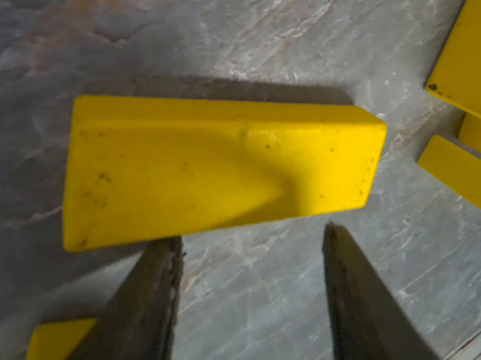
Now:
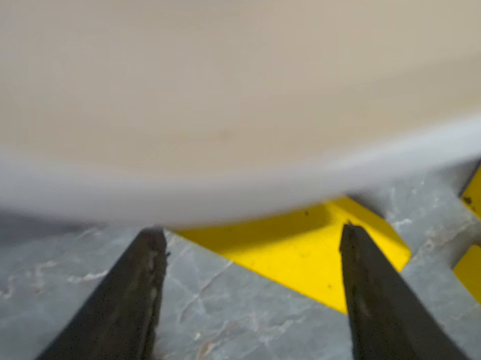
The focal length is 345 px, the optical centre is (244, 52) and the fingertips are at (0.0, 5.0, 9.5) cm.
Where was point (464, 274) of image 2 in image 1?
[428, 164]
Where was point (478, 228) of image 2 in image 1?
[438, 117]
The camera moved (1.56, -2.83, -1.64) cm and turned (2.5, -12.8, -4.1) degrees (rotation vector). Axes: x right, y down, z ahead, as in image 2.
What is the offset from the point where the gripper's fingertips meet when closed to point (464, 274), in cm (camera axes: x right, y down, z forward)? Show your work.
In image 1: (428, 164)
Lens distortion: small
Without the rotation = (428, 164) rotated by (-2.5, 12.8, 4.1) degrees = (536, 220)
Disparity in x = 536 − 464 = 72 px
Pixels from centre = 536 − 244 = 292 px
Depth = (focal length × move right − pixels from centre × move ahead) ÷ disparity = (345 × 1.56 − 292 × (-1.64)) ÷ 72 = (538.2 − (-478.88)) ÷ 72 = 1017.08 ÷ 72 = 14.1 cm
Right of the camera ≈ 8.9 cm
Down from the camera ≈ 8.5 cm
Offset = (right, down, depth) − fingertips = (8.9, 8.5, 14.1) − (0.0, 5.0, 9.5) = (8.9, 3.5, 4.6) cm
Between the fingers? no
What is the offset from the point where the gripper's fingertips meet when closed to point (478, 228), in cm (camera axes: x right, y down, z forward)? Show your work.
In image 1: (438, 117)
Lens distortion: small
Without the rotation = (438, 117) rotated by (-2.5, 12.8, 4.1) degrees = (552, 165)
Disparity in x = 552 − 478 = 74 px
Pixels from centre = 552 − 244 = 308 px
Depth = (focal length × move right − pixels from centre × move ahead) ÷ disparity = (345 × 1.56 − 308 × (-1.64)) ÷ 74 = (538.2 − (-505.12)) ÷ 74 = 1043.32 ÷ 74 = 14.1 cm
Right of the camera ≈ 9.5 cm
Down from the camera ≈ 6.7 cm
Offset = (right, down, depth) − fingertips = (9.5, 6.7, 14.1) − (0.0, 5.0, 9.5) = (9.5, 1.7, 4.6) cm
Between the fingers? no
